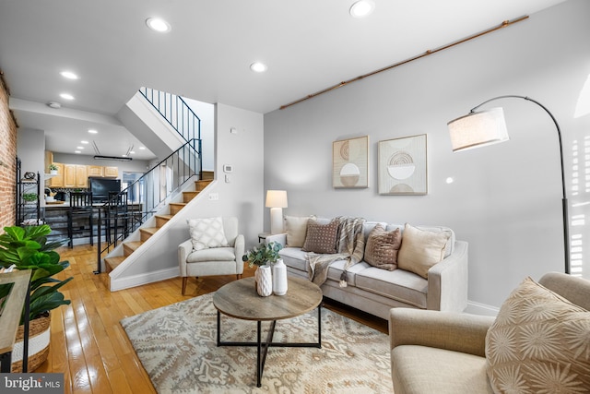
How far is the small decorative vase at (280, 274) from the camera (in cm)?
192.6
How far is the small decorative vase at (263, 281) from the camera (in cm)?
191.9
